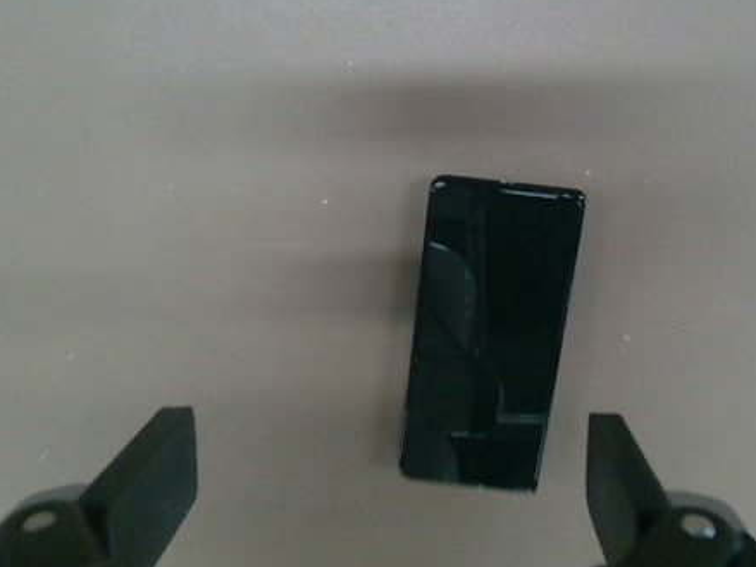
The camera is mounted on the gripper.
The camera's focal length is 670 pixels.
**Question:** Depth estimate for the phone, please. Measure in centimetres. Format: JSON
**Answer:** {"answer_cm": 30.7}

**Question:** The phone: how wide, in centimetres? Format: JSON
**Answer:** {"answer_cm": 7.0}

